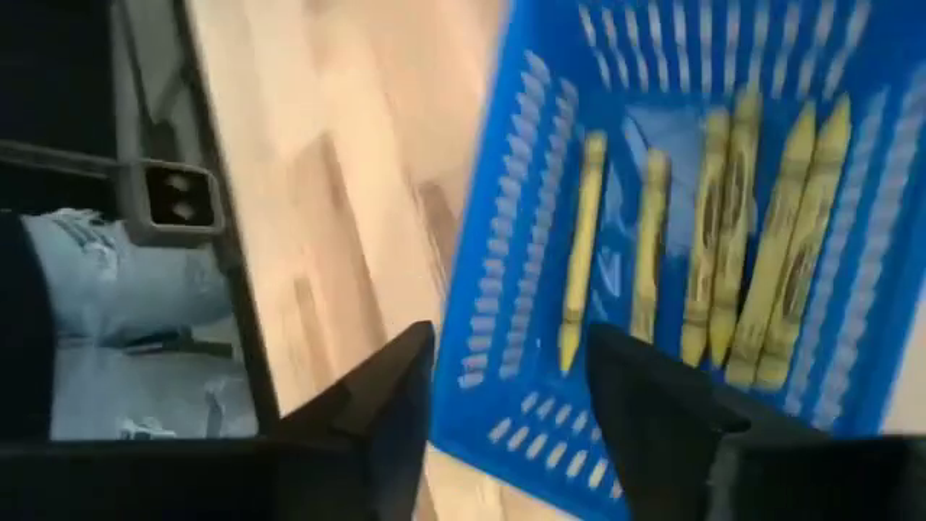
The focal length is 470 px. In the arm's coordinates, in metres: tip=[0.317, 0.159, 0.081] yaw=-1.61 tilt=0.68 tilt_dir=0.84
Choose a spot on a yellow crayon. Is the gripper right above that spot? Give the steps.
Yellow crayon: at (596, 142)
Where the gripper would land: (616, 318)
Gap right in the image ~ -0.004 m
Gap up in the image ~ 0.068 m
Image right, in the arm's axes = (cos(yaw), sin(yaw)) = (cos(-1.61), sin(-1.61)) = (-0.039, -0.999)
Image up, in the arm's axes = (-sin(yaw), cos(yaw)) = (0.999, -0.039)
Move = gap right * image right + gap up * image up = -0.004 * (-0.039, -0.999) + 0.068 * (0.999, -0.039) = (0.068, 0.001) m
Goal = tip + move = (0.317, 0.159) + (0.068, 0.001) = (0.385, 0.160) m
Length of the move = sqrt(0.068**2 + 0.001**2) = 0.068 m
Lined up (within 0.02 m)? 0.068 >= 0.02, so no
